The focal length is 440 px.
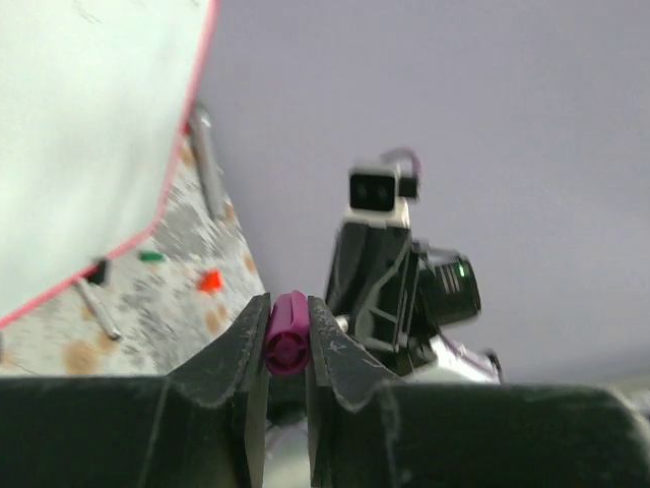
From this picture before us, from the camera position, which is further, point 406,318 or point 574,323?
point 574,323

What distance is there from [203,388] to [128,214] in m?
0.458

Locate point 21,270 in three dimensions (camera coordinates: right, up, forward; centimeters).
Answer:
(-24.5, -2.2, 33.3)

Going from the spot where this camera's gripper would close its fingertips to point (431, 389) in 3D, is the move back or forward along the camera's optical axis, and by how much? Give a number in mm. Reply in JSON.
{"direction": "back", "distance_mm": 114}

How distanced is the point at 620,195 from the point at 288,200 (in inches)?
23.21

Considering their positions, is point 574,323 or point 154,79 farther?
point 574,323

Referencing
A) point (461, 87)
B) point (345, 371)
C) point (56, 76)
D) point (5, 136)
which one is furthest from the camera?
point (461, 87)

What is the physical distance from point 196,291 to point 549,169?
2.099 ft

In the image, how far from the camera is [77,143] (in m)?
0.339

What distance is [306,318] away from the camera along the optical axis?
117 mm

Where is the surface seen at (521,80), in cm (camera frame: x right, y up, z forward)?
(33.8, 28.2, 78.0)

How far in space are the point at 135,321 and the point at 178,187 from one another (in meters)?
0.271

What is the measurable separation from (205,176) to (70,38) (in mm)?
507

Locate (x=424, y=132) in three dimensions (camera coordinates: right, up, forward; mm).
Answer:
(182, 206, 826)

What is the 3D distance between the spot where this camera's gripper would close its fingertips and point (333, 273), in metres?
0.227

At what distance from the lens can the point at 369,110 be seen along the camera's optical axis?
83.8cm

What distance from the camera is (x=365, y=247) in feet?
1.187

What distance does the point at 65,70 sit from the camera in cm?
29.2

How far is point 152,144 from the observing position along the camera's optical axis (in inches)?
18.44

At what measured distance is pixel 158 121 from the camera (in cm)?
46.0

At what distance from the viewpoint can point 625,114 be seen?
758mm

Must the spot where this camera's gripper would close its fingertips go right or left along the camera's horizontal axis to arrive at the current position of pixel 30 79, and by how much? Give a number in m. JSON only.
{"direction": "left", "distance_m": 0.175}

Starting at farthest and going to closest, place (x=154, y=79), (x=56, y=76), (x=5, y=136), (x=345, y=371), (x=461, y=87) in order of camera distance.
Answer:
(x=461, y=87) → (x=154, y=79) → (x=56, y=76) → (x=5, y=136) → (x=345, y=371)

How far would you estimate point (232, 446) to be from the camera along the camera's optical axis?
2.31 inches

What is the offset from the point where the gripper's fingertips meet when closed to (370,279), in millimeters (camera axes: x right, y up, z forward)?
(47, -6, 187)

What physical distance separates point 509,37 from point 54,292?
79.7 centimetres
